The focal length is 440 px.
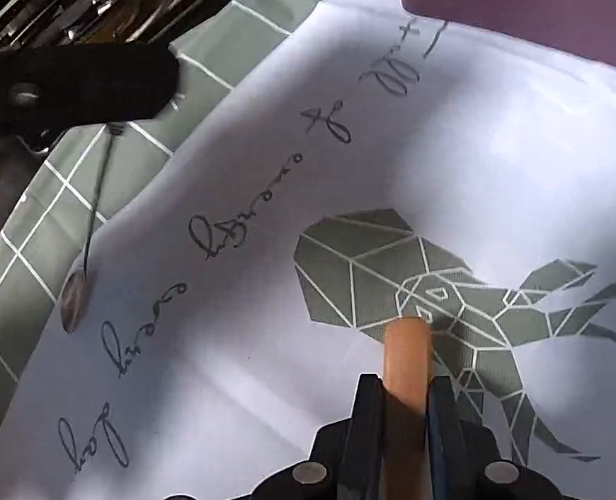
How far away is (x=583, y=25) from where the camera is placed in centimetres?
14.9

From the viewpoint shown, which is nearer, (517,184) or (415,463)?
(415,463)

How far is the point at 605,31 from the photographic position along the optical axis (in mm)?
144

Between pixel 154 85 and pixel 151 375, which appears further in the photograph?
pixel 151 375

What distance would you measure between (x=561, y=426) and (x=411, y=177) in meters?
0.105

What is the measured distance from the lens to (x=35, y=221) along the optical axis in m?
0.211

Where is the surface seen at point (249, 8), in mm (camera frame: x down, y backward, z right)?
(-145, -236, -42)

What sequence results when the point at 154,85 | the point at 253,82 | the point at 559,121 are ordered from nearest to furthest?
the point at 154,85 → the point at 559,121 → the point at 253,82

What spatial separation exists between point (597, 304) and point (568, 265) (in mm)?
17

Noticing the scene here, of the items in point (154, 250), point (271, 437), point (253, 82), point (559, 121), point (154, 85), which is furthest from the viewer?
point (253, 82)

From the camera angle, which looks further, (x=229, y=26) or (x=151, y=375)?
(x=229, y=26)

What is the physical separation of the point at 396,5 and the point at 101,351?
0.229 meters

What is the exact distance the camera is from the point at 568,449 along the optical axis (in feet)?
0.335

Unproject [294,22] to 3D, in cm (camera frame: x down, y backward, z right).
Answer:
(-13.3, -23.2, -1.4)

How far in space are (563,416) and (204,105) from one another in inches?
8.36

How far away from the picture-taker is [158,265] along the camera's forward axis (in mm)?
179

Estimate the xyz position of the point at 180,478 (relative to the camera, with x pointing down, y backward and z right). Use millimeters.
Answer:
(78, -134, -49)

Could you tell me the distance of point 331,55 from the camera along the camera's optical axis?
21.0cm

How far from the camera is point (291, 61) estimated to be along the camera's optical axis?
8.56 inches

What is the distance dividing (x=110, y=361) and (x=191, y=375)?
0.140ft

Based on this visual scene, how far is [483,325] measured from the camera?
12.9 centimetres

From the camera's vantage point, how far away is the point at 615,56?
0.150 m

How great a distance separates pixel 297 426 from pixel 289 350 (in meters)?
0.026
